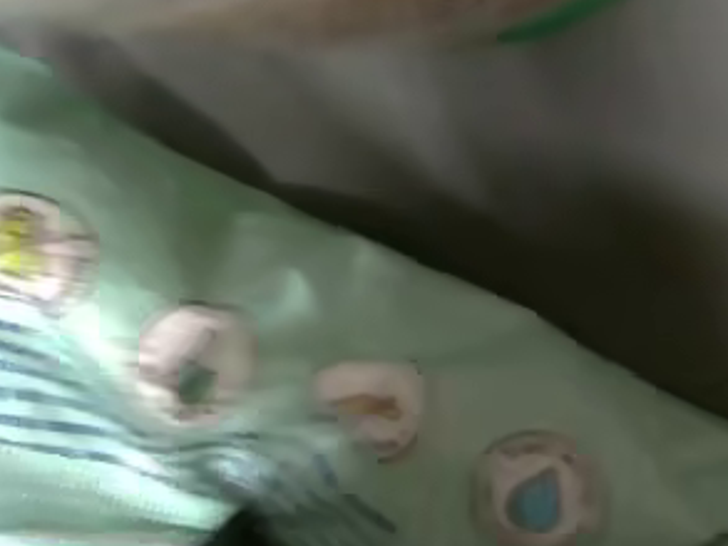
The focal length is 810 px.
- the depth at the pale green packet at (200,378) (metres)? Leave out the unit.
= 0.084
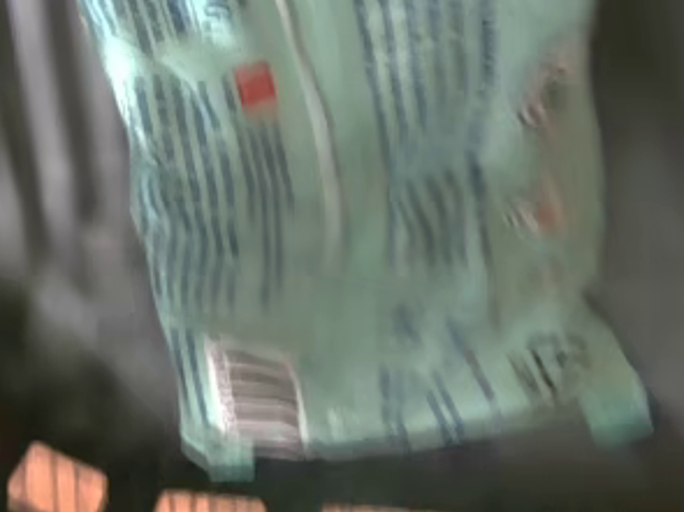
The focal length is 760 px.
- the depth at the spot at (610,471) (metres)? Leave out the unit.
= 0.148
